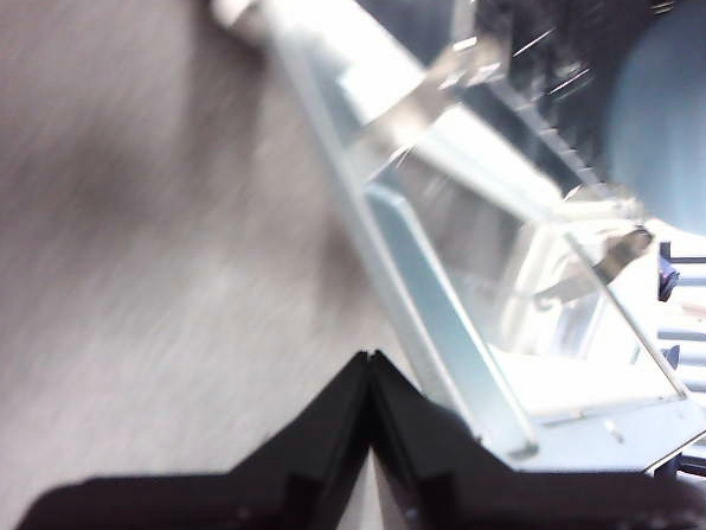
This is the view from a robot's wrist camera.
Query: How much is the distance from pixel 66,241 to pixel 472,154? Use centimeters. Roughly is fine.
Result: Approximately 21 centimetres
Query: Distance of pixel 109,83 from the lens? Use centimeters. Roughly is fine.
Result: Approximately 17 centimetres
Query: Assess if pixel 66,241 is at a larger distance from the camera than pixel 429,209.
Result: No
